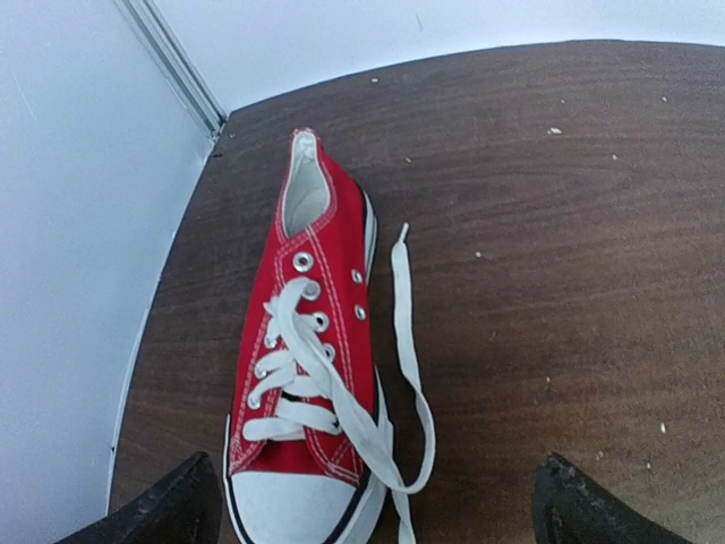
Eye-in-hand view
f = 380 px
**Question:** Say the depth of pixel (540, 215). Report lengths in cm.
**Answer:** Depth: 23.7 centimetres.

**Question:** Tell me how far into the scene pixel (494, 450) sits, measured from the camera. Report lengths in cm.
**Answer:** Somewhere near 17.4 centimetres.

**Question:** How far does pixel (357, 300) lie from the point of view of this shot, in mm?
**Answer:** The depth is 193 millimetres.

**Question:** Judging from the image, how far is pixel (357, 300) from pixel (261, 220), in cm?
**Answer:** That's roughly 16.2 centimetres.

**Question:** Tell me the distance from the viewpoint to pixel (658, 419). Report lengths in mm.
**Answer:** 152 millimetres, roughly.

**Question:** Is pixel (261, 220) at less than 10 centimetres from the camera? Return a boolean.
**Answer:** False

